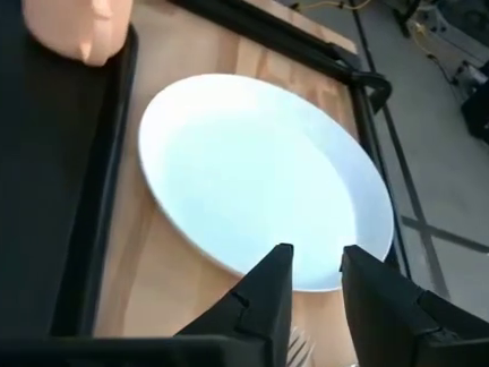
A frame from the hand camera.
Right now, the fork at pixel [300, 347] is 19 cm from the gripper tips.
Right now, the white plate at pixel [263, 177] is 27 cm from the gripper tips.
